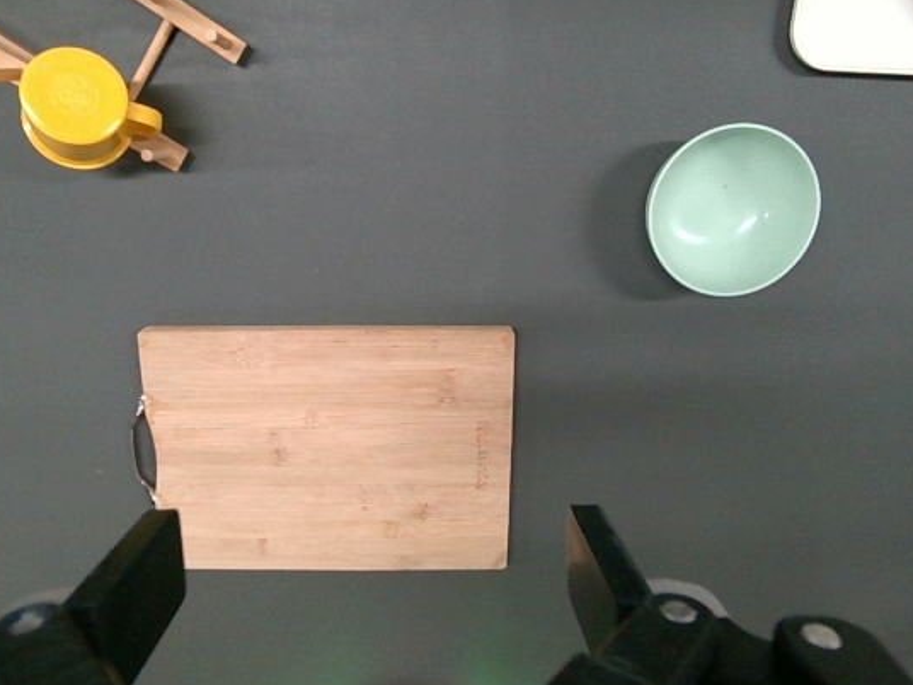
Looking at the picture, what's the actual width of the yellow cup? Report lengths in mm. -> 86
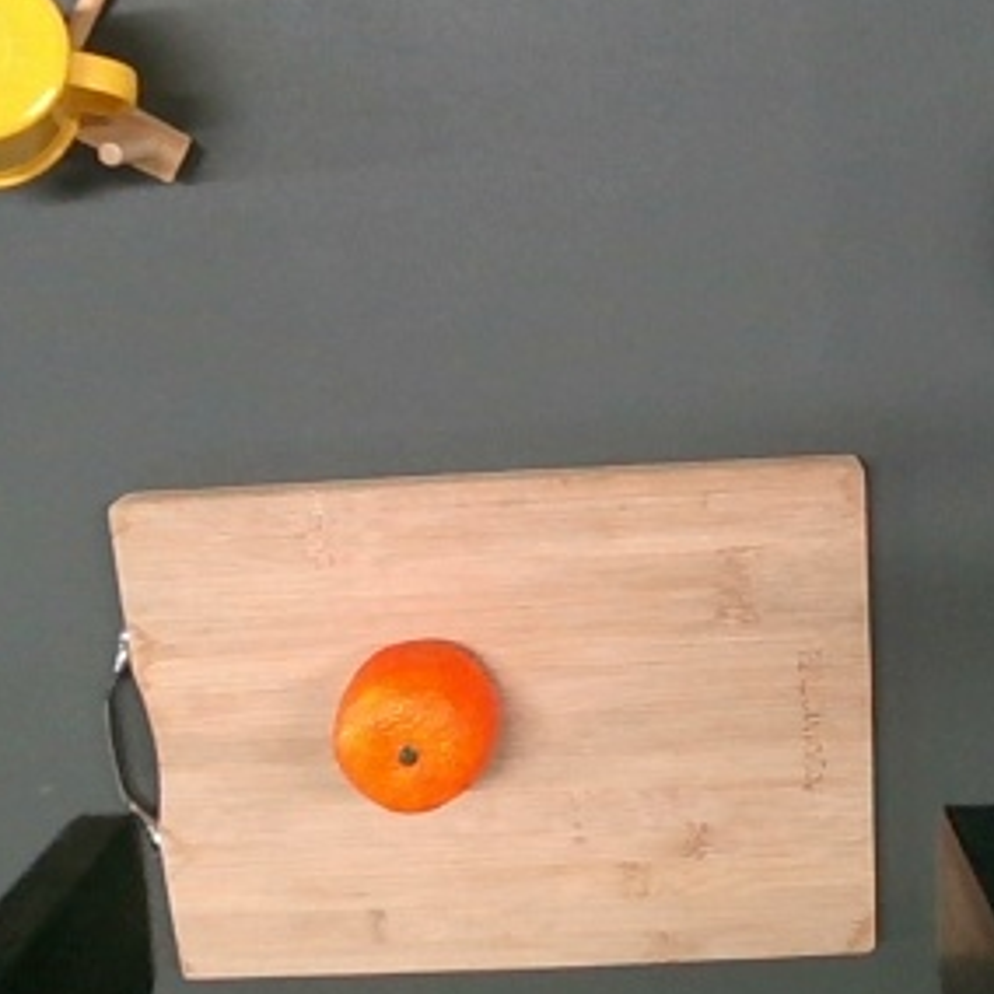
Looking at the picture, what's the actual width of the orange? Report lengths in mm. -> 69
